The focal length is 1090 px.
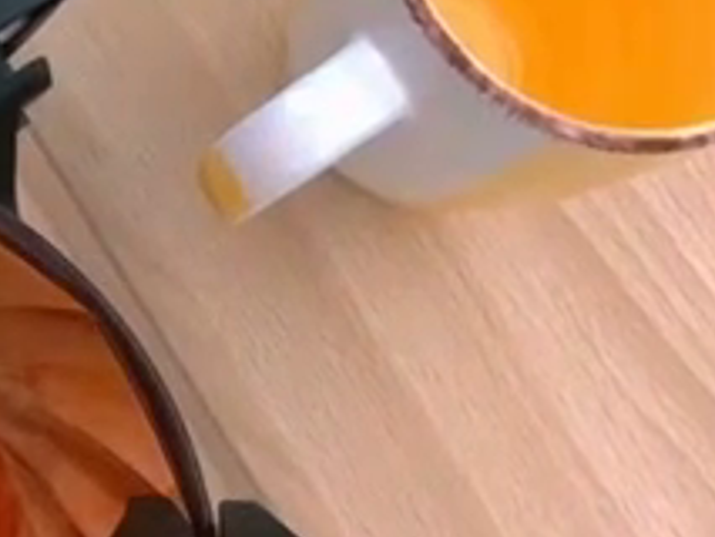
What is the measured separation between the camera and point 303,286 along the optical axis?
280 millimetres

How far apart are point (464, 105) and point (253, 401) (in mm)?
111

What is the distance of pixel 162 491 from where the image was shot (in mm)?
113

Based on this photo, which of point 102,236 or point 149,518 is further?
point 102,236

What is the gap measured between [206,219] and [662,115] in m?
0.115

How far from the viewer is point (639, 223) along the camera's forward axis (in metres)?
0.309

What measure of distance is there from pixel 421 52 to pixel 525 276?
0.126 meters

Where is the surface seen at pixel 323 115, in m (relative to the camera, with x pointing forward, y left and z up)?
(0.190, 0.007, 0.026)

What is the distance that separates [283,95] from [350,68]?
12 mm

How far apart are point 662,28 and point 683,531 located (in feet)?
0.457

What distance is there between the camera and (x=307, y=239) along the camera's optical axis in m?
0.283

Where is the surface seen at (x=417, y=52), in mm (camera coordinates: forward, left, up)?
(184, -8, 34)

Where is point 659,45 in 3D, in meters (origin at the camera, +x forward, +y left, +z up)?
(0.222, -0.053, 0.041)

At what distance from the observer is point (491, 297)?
0.296 metres

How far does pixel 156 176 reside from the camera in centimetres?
27.3

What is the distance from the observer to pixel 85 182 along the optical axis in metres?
0.267

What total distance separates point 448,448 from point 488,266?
0.048 m

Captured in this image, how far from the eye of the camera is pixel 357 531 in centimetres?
27.4

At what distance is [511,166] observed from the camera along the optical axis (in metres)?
0.205
